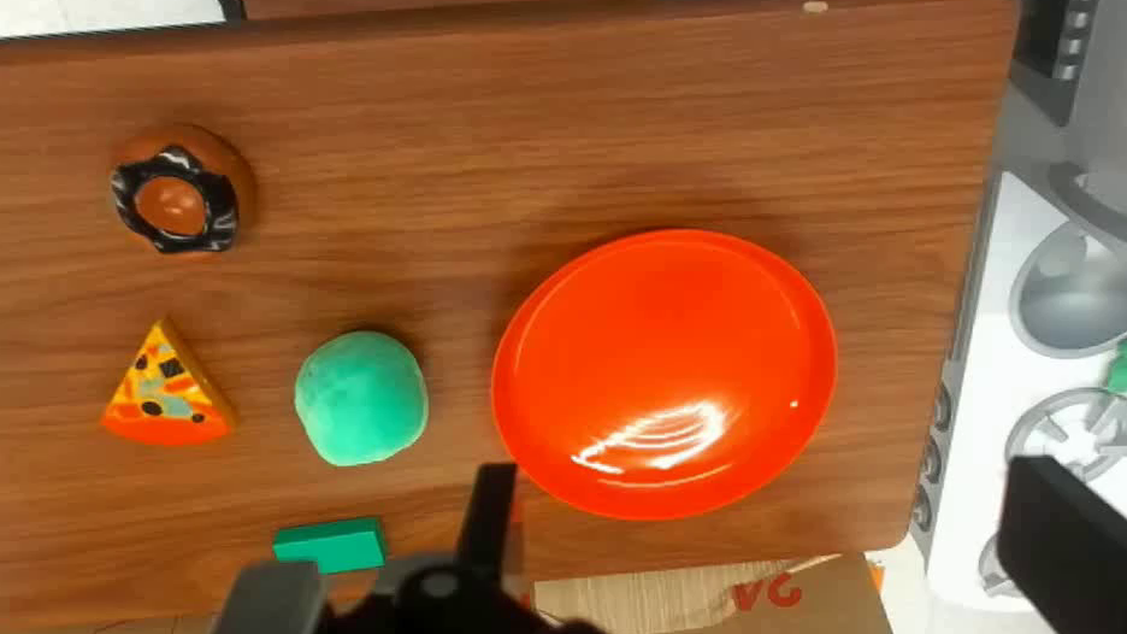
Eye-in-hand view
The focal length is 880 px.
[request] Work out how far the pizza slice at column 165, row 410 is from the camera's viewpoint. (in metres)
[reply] 0.45 metres.
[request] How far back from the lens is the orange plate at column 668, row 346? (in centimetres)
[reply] It's 47 centimetres away.
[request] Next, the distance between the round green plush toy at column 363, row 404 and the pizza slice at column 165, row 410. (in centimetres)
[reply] About 12 centimetres apart.
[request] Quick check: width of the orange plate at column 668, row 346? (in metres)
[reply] I'd say 0.18 metres.
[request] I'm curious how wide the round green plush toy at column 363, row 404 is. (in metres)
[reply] I'd put it at 0.06 metres.
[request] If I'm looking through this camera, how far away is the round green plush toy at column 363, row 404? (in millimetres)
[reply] Roughly 410 millimetres.
